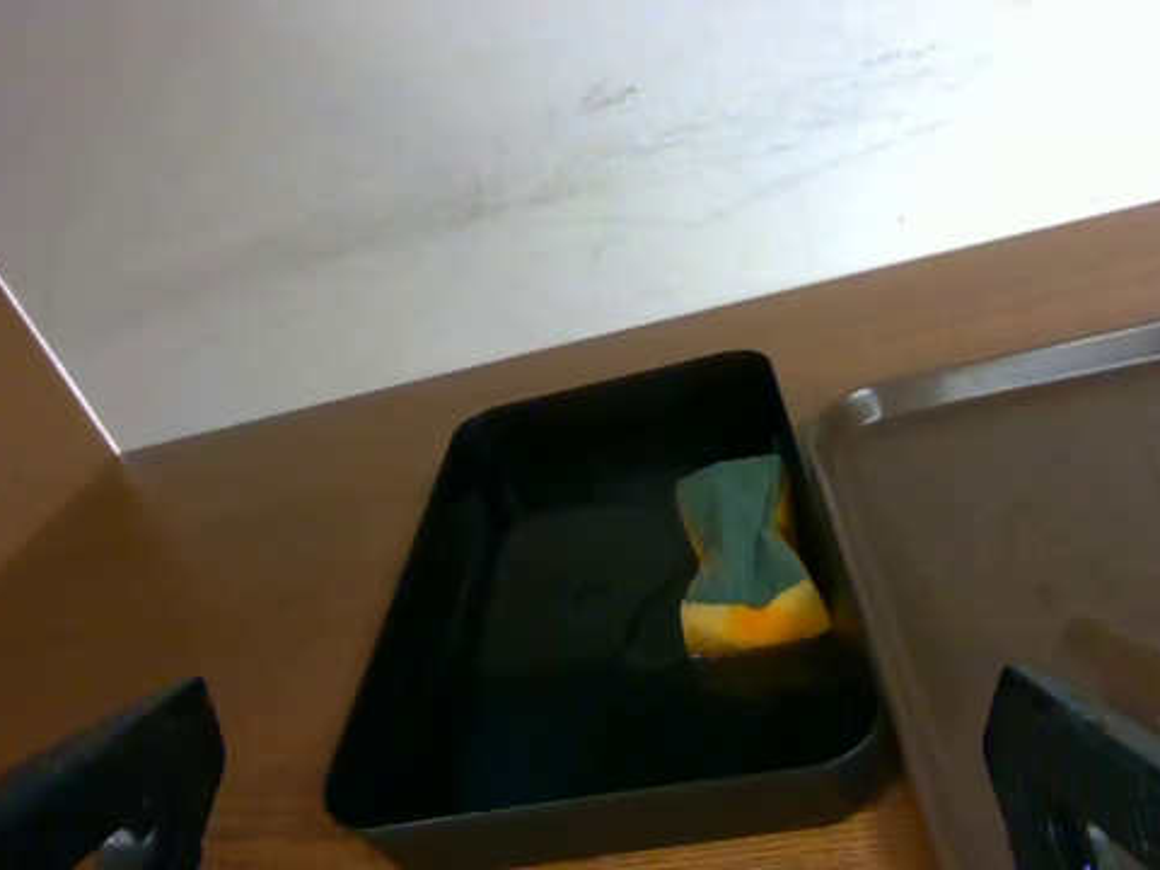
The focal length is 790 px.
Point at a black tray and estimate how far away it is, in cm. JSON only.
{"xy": [549, 740], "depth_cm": 30.4}
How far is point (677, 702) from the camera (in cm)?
30.3
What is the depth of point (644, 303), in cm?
61.4
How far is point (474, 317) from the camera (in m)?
0.628
